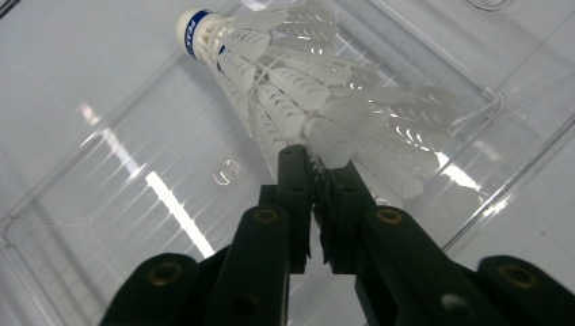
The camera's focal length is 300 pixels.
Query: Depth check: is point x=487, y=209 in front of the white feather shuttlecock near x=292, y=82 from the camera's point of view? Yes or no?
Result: No.
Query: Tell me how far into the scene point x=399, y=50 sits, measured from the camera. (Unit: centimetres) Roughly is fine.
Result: Roughly 16 cm.
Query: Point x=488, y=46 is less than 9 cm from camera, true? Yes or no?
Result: No.
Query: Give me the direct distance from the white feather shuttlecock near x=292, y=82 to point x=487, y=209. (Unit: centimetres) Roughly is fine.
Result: Roughly 11 cm.
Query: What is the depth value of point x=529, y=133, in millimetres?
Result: Roughly 144 mm.
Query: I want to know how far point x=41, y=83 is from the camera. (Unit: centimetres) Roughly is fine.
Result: Roughly 19 cm.
